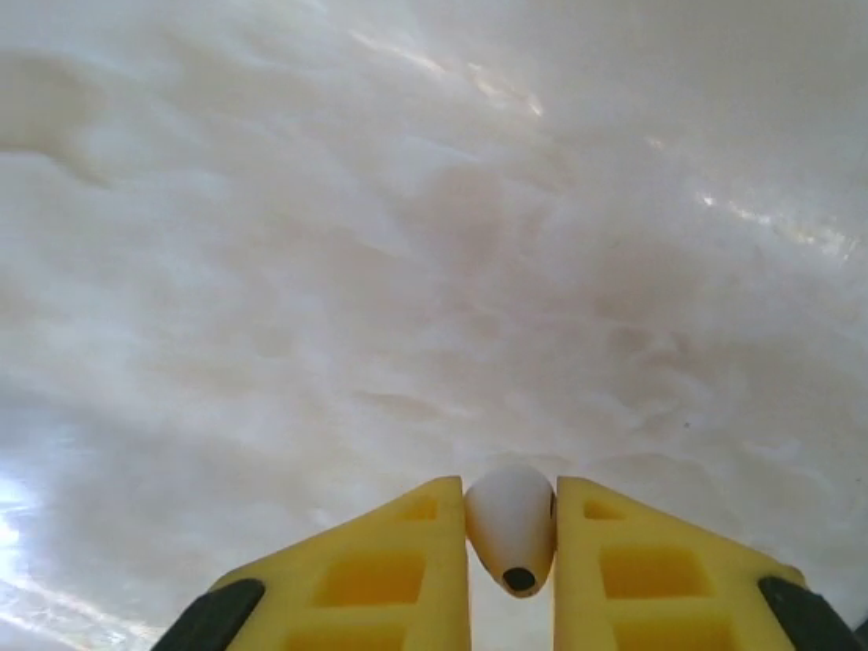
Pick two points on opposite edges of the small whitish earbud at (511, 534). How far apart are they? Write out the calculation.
Physical size: about 1.6 cm
Opposite edges: (507, 466), (515, 594)
Size in pixels = sqrt((515 - 507)^2 + (594 - 466)^2) = 128 px
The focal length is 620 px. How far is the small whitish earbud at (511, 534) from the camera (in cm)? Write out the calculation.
Depth = focal length * physical size / size in pixels = 620 * 1.6 / 128 = 7.8 cm
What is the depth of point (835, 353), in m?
0.14
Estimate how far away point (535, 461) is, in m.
0.16
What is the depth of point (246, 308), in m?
0.15
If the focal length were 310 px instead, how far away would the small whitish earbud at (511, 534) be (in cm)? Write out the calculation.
Depth = focal length * physical size / size in pixels = 310 * 1.6 / 128 = 3.9 cm
